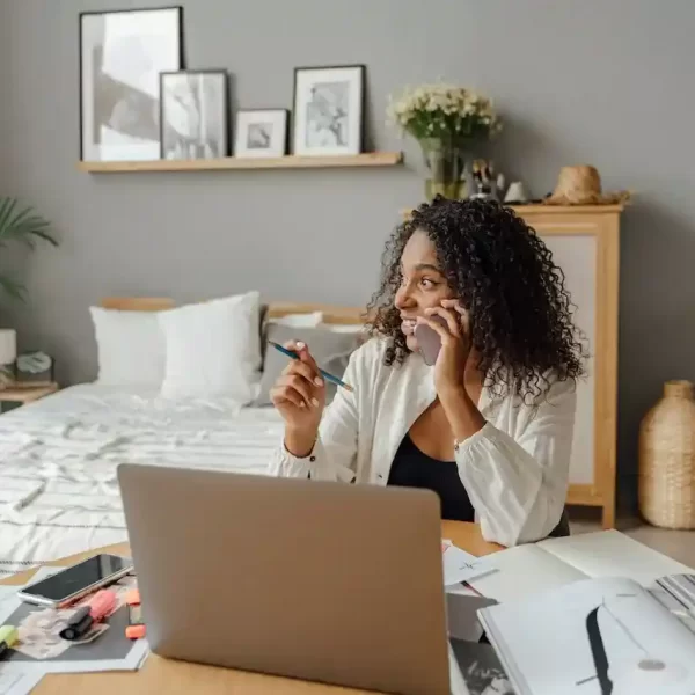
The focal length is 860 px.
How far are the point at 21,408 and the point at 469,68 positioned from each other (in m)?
2.21

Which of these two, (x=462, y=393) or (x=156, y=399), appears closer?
(x=462, y=393)

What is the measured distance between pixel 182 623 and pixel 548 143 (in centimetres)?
296

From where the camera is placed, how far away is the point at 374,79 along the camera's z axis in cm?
359

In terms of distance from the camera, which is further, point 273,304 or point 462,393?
point 273,304

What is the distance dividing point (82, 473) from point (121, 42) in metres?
2.25

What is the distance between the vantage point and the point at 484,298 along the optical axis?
1.50m

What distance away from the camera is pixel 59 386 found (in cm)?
404

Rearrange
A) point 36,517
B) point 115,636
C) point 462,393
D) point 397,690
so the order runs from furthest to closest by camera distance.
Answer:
1. point 36,517
2. point 462,393
3. point 115,636
4. point 397,690

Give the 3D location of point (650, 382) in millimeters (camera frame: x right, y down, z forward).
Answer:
(1232, 144, 3498)

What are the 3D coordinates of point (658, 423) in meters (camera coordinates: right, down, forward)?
(1.16, 0.28, 3.22)

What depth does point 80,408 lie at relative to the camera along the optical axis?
320 cm

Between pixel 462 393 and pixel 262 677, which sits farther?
pixel 462 393

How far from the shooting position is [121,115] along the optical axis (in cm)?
385

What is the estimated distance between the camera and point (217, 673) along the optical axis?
922mm

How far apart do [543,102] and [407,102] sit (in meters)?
0.60

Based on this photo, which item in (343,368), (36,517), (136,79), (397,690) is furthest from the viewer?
(136,79)

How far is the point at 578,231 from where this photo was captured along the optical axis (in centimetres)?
312

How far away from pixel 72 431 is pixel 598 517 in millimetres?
1999

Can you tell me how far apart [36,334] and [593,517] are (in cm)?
261

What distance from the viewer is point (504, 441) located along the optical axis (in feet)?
4.42

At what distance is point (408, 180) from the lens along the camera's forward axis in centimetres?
361

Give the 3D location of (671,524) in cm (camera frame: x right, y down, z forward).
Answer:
(120, 66, 320)
